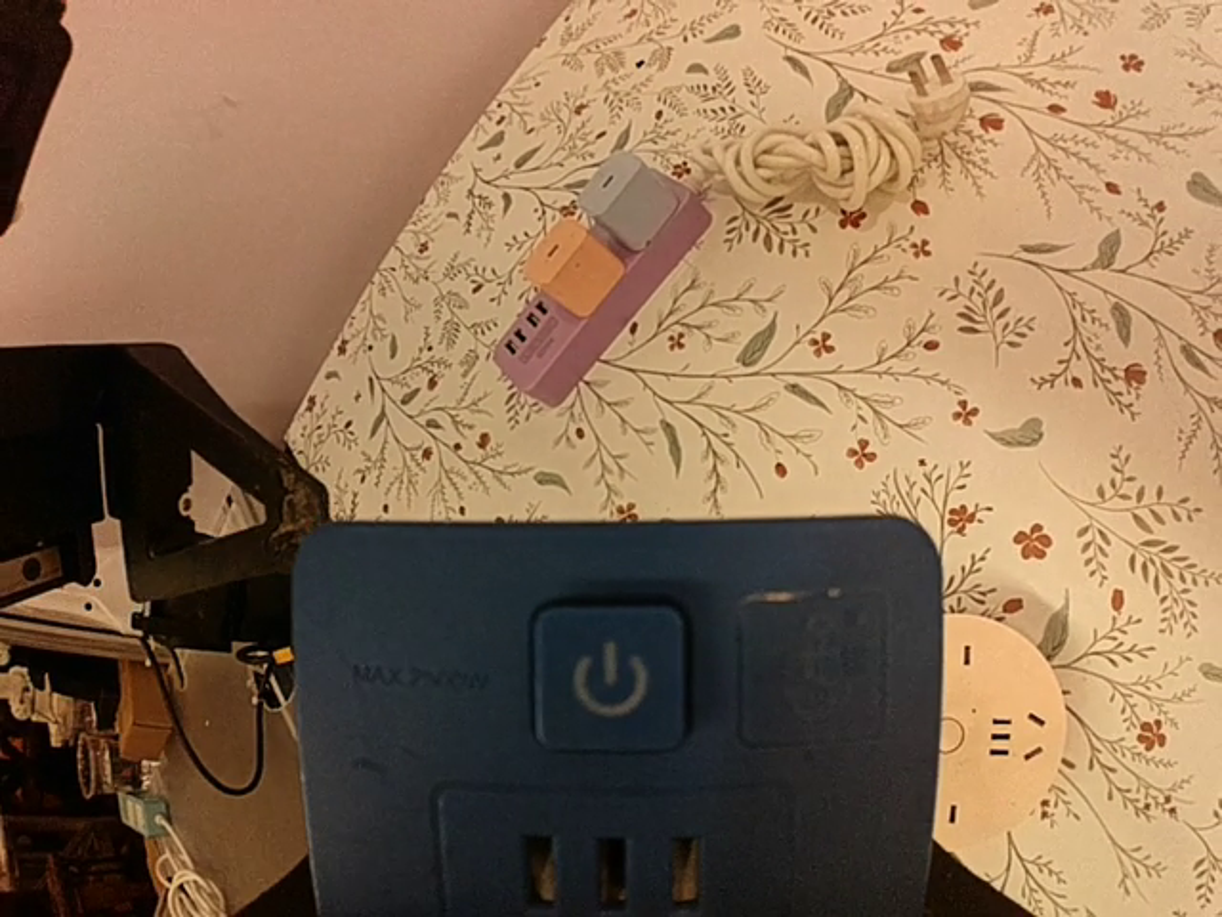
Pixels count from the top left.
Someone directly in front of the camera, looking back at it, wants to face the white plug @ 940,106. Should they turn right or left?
left
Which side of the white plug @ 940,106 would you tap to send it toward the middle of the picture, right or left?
right
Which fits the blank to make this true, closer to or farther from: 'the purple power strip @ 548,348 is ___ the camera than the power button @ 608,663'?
farther from
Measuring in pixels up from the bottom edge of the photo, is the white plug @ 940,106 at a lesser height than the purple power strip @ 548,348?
no
